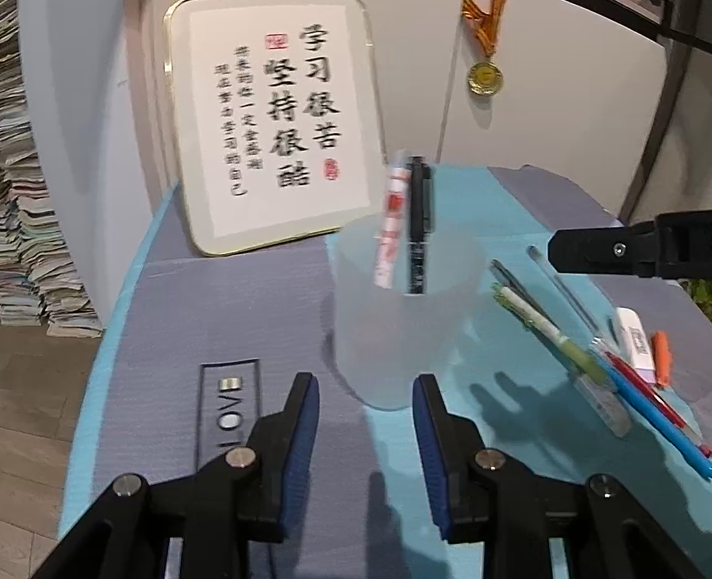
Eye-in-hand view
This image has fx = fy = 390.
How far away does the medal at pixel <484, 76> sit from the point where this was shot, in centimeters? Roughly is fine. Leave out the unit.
58
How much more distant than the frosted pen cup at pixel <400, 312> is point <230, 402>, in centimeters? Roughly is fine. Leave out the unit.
5
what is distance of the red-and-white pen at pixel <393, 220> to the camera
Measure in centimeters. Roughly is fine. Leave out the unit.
20
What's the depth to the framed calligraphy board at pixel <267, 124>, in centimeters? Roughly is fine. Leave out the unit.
31
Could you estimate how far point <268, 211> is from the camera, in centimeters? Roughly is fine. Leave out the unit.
33
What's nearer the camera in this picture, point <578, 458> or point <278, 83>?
point <578, 458>
